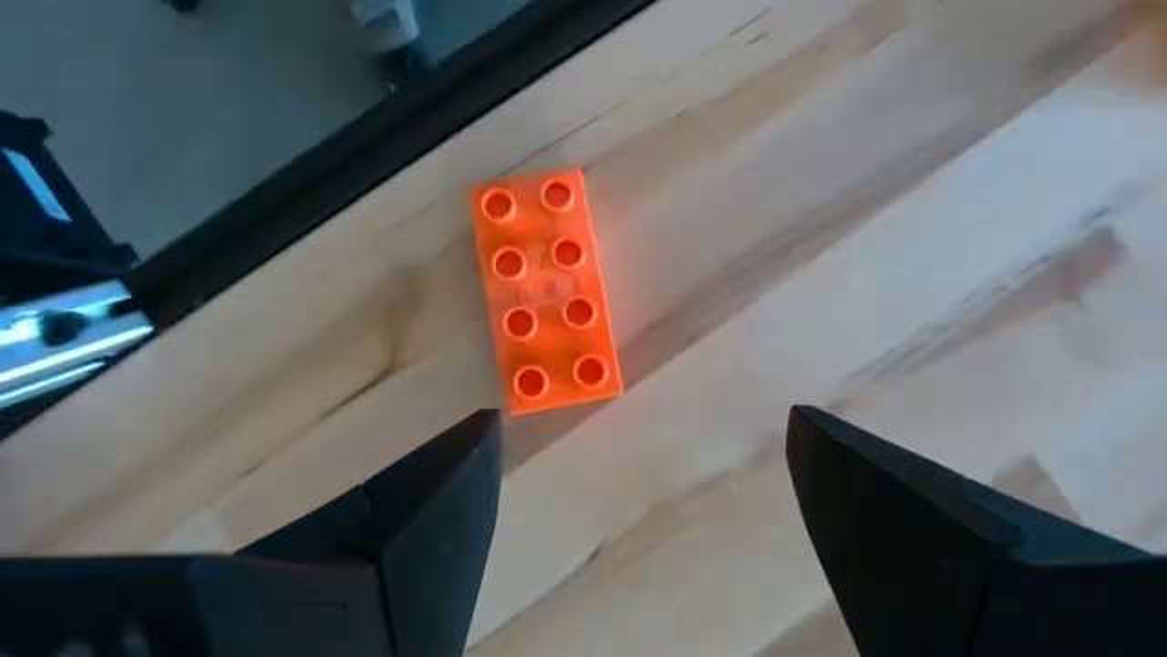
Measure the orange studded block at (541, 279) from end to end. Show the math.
Real size: about 6.5 cm
Opposite edges: (522, 175), (565, 404)
Size in pixels = sqrt((565 - 522)^2 + (404 - 175)^2) = 233 px
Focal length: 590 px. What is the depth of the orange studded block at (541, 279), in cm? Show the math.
Depth = focal length * real size / size in pixels = 590 * 6.5 / 233 = 16.5 cm
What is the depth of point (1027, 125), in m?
0.19
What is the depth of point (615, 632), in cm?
18.0
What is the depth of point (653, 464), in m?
0.18
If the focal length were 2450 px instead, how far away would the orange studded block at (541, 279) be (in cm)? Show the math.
Depth = focal length * real size / size in pixels = 2450 * 6.5 / 233 = 68.3 cm
